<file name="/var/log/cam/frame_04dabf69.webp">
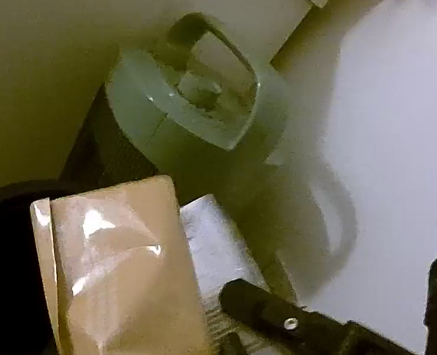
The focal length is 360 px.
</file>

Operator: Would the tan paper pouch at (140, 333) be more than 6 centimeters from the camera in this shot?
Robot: yes
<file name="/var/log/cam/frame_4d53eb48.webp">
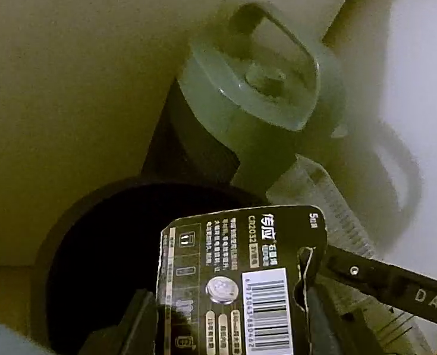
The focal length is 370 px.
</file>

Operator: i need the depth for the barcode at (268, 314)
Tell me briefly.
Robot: Maybe 11.6 centimeters.
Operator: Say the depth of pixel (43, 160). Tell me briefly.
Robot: 51.9 centimeters from the camera.
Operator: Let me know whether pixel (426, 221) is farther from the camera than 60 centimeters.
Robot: no
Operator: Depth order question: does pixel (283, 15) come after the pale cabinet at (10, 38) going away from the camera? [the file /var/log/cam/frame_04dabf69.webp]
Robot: yes
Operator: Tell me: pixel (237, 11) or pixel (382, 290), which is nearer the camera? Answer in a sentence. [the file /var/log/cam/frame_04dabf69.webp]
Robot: Pixel (382, 290) is closer.
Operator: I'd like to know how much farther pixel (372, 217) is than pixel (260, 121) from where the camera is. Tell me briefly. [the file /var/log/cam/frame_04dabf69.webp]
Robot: Something like 9.1 centimeters.
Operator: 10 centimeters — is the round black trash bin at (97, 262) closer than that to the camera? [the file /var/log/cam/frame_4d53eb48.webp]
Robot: no
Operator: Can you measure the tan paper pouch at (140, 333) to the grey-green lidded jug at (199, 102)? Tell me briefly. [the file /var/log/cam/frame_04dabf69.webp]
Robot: Around 25.0 centimeters.
